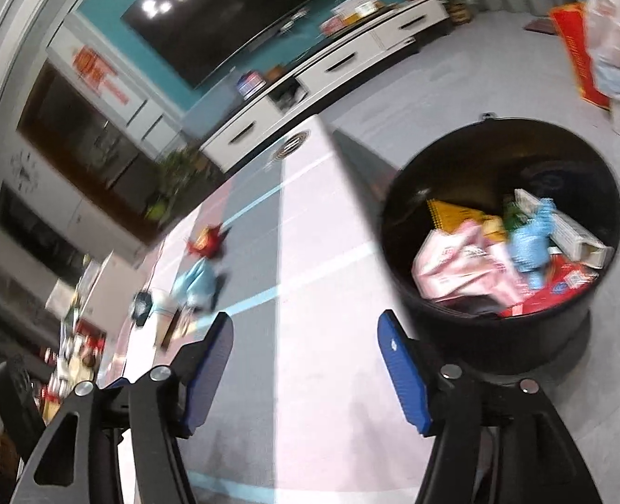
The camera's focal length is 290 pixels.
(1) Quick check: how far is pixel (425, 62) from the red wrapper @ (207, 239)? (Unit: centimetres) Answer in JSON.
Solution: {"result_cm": 173.4}
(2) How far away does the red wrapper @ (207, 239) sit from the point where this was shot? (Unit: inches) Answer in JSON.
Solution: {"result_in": 17.3}
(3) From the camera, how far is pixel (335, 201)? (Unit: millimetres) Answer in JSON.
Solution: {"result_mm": 339}
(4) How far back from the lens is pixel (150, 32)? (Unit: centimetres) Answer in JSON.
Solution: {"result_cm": 139.2}
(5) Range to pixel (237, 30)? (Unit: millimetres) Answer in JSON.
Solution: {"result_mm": 1524}
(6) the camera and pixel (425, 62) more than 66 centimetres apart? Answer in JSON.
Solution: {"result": true}
